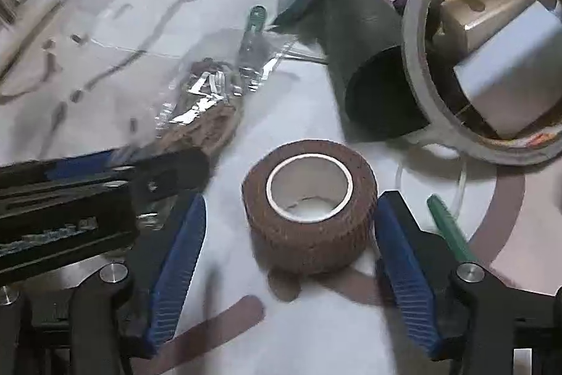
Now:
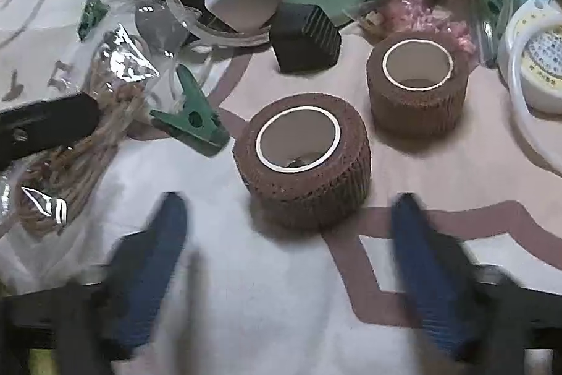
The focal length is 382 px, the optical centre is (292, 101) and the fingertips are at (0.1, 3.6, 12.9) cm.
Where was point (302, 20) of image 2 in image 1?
out of view
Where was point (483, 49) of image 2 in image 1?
out of view
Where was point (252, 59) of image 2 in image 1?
[526, 186]
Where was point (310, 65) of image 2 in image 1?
out of view
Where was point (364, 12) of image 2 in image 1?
out of view
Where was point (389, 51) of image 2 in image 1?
out of view
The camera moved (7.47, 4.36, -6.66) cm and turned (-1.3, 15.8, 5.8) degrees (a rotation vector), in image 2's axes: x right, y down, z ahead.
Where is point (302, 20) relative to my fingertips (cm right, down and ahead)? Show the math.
In image 1: out of view, so can't triangulate
Estimated depth ~ 18.1 cm
Right of the camera = (x - centre x) * depth / focal length = (302 - 292) * 18.1 / 382 = 0.5 cm
Down from the camera = (y - centre y) * depth / focal length = (20 - 101) * 18.1 / 382 = -3.8 cm
Offset = (right, down, depth) - fingertips = (0.5, -3.8, 18.1) - (0.1, 3.6, 12.9) = (0.4, -7.4, 5.2) cm
Between the fingers? no
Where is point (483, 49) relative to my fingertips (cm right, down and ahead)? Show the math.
In image 1: out of view, so can't triangulate
Estimated depth ~ 16.7 cm
Right of the camera ~ 9.3 cm
Down from the camera ~ -2.5 cm
Offset = (right, down, depth) - fingertips = (9.3, -2.5, 16.7) - (0.1, 3.6, 12.9) = (9.2, -6.1, 3.8) cm
Between the fingers? no
